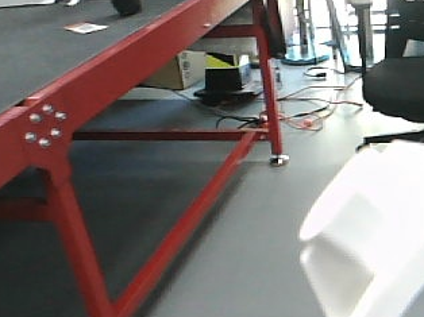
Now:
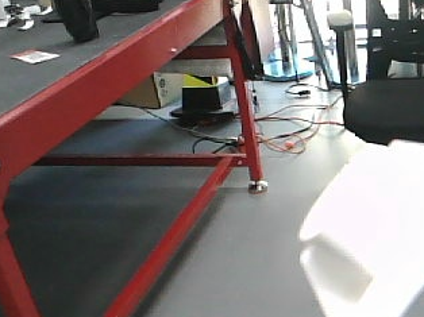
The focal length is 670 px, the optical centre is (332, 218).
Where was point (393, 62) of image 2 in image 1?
[409, 41]
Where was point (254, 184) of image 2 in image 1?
[275, 157]
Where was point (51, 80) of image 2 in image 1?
[104, 46]
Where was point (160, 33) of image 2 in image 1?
[195, 9]
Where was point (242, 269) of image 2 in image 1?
[266, 232]
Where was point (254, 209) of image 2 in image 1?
[275, 181]
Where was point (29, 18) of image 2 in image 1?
out of view
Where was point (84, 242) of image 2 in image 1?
[118, 208]
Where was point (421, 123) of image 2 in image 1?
out of view
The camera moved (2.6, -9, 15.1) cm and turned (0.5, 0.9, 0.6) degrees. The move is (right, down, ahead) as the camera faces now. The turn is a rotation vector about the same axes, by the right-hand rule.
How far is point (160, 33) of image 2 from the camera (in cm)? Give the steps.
Match in image 1: (195, 9)
Lens distortion: small
Corrected for the turn = (195, 9) rotated by (-0.5, -0.9, -0.6) degrees = (182, 16)
Shift in x = 182 − 160 = 22 px
Pixels from centre = 182 − 332 = -150 px
Depth = (focal length × move right − pixels from centre × move ahead) / shift = (670 × 2.6 − (-150) × 15.1) / 22 = (1742 − (-2265)) / 22 = 4007 / 22 = 182.1 cm
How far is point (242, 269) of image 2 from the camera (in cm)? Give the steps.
Match in image 1: (266, 232)
Lens distortion: small
Corrected for the turn = (266, 232) rotated by (-0.5, -0.9, -0.6) degrees = (256, 239)
Shift in y = 239 − 269 = -30 px
Pixels from centre = 239 − 218 = 21 px
Depth = (focal length × move down − pixels from centre × move ahead) / shift = (670 × (-9) − 21 × 15.1) / (-30) = (-6030 − 317.1) / (-30) = -6347.1 / (-30) = 211.6 cm
